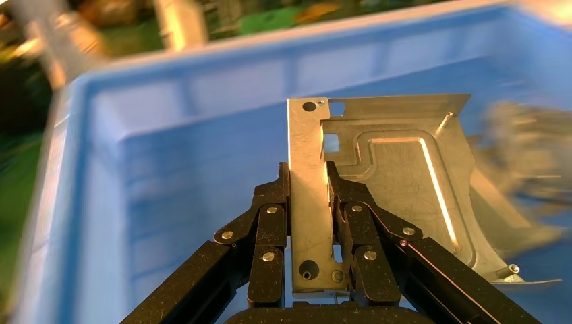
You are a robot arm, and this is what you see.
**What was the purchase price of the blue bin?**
The price of the blue bin cannot be determined from the photo.

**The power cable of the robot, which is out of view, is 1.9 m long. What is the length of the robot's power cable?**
The robot's power cable is 1.9 m long.

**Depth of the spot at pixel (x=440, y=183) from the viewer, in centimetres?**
About 16.5 centimetres

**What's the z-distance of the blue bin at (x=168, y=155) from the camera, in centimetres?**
About 27.7 centimetres

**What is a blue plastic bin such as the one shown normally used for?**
Storing or transporting items

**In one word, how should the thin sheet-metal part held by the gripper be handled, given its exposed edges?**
Carefully

